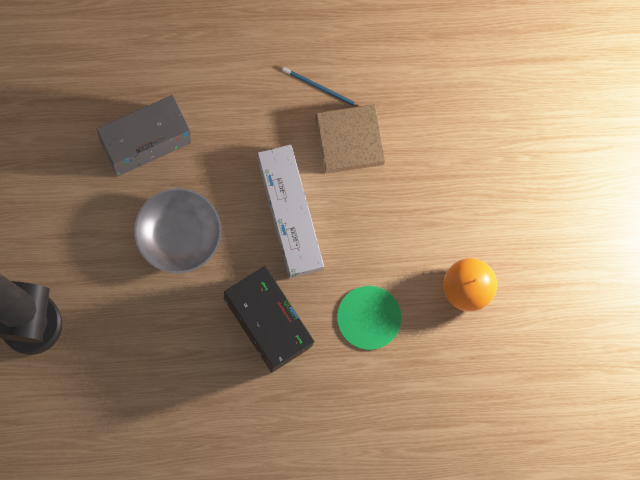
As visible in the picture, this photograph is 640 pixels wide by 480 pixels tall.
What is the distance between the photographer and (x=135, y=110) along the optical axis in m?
2.40

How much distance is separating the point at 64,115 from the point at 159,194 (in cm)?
19.3

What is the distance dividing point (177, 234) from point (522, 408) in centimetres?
56.7

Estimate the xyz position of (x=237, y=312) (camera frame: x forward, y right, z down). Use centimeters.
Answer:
(228.8, -11.7, 10.3)

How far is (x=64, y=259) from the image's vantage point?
7.735 ft

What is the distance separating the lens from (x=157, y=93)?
7.915ft

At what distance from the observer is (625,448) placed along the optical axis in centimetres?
236.4

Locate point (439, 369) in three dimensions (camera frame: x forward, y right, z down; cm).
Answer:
(236.6, 17.5, 19.0)

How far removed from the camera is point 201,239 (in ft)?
7.78

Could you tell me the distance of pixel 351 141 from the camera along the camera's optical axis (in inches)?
94.06

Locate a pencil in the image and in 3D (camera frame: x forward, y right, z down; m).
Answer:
[319,86], at (2.425, -0.001, -0.231)

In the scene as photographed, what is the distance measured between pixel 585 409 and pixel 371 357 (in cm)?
32.4

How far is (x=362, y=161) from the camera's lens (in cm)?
238.5

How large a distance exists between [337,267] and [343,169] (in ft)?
0.48

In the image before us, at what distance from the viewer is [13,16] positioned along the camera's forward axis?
241.9cm
